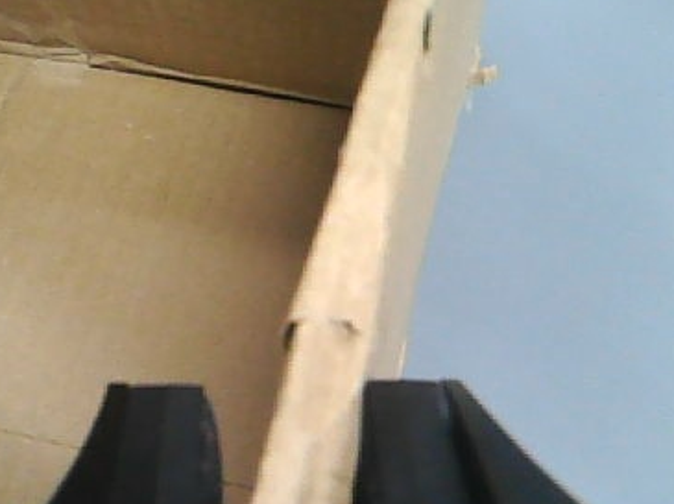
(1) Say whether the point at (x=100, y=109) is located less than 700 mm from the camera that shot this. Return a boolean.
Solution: True
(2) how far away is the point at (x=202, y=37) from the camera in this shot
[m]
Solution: About 0.331 m
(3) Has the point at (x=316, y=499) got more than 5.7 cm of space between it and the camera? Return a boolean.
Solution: True
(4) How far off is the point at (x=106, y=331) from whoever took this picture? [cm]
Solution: About 30.9 cm
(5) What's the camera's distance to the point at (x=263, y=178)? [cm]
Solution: About 33.5 cm
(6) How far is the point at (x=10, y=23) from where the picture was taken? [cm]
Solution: About 34.6 cm
